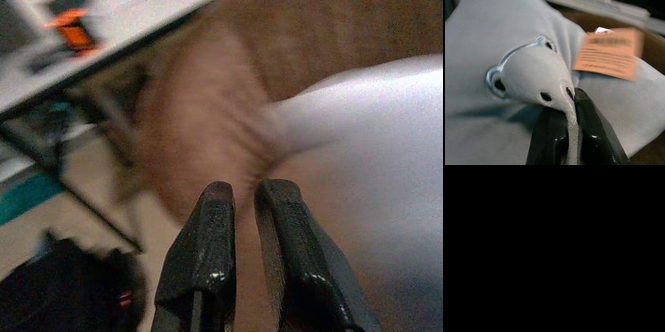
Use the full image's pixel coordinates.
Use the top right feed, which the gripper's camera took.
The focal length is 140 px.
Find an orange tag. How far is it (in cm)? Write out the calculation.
Pixel: (609, 55)
Edge pixels: (582, 45), (635, 55)
Size in pixels = √((635 - 582)² + (55 - 45)²) = 54 px
Physical size ≈ 4.7 cm
Depth = focal length × physical size / size in pixels = 140 × 4.7 / 54 = 12.2 cm
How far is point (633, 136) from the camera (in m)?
0.09
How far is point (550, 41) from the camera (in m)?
0.11
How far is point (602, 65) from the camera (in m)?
0.12
